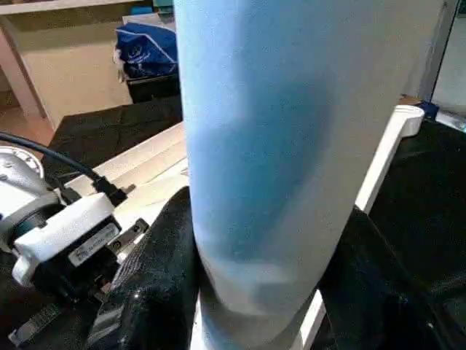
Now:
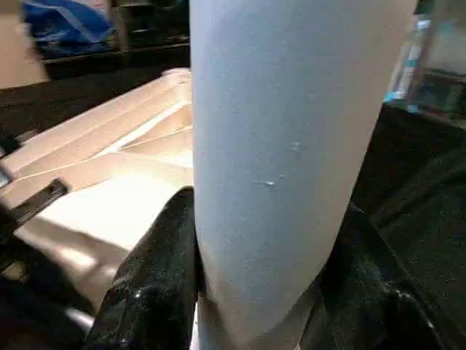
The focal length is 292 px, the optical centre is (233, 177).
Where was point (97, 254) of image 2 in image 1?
hidden
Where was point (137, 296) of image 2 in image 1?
on the gripper
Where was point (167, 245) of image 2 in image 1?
on the gripper
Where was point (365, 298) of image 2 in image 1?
on the gripper
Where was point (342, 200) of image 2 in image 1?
on the gripper
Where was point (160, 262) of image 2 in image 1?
on the gripper
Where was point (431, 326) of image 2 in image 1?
on the gripper
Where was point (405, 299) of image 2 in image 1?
on the gripper
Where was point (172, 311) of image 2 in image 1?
on the gripper
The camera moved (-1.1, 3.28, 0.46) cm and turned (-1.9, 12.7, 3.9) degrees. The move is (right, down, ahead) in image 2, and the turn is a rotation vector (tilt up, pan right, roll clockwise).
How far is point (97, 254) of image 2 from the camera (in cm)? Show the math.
In image 1: hidden, so can't triangulate
Depth ≈ 24.0 cm
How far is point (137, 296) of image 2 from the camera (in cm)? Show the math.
In image 1: it moves with the camera, so can't triangulate
Depth ≈ 5.3 cm
